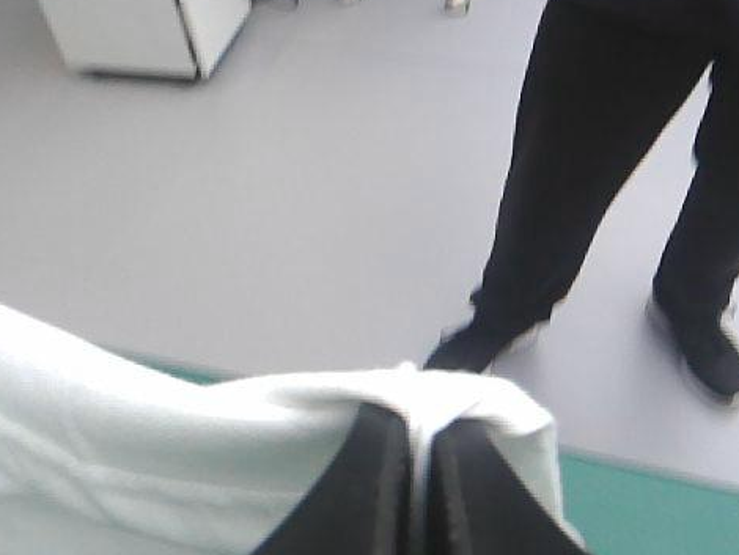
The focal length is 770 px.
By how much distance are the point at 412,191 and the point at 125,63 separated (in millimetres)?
919

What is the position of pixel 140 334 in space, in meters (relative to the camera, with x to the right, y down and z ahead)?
(-0.432, 0.106, 1.507)

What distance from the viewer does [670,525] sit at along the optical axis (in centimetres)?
40.7

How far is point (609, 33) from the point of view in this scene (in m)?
0.75

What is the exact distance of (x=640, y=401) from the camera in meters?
1.31

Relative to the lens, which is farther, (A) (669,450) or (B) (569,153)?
(A) (669,450)

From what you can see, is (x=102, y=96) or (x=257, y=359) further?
(x=102, y=96)

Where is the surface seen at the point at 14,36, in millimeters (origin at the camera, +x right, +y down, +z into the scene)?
(-1066, -728, 2390)

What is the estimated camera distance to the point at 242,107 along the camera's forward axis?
6.683 ft

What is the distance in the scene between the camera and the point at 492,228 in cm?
164.4

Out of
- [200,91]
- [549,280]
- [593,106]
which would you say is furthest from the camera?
[200,91]

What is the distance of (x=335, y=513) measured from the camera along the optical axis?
85 millimetres

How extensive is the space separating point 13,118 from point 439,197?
45.58 inches

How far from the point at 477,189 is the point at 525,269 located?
647 millimetres

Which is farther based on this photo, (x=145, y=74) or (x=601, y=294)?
(x=145, y=74)

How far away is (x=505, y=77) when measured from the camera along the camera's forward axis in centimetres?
206.4

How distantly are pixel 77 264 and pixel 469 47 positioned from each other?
47.54 inches

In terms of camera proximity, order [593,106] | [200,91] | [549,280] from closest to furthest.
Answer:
1. [593,106]
2. [549,280]
3. [200,91]

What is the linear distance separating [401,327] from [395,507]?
138.1cm

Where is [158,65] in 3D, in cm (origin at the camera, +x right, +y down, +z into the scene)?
(-56.2, -56.7, 208.9)

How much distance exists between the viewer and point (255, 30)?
231.9 cm

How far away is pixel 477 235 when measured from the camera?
163.1 centimetres

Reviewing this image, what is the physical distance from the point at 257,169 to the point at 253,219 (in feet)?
0.59
